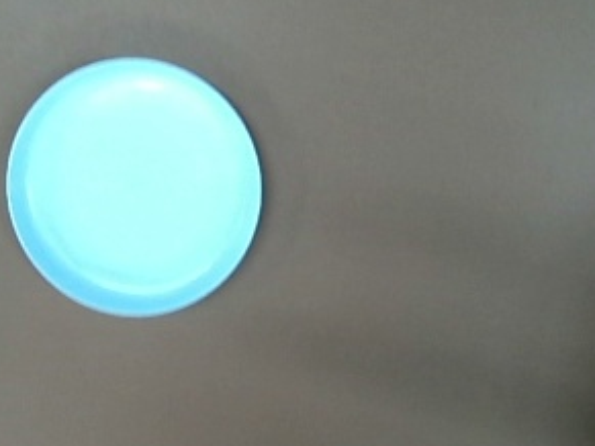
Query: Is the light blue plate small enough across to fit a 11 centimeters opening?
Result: no
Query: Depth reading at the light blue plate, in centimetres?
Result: About 58.1 centimeters.
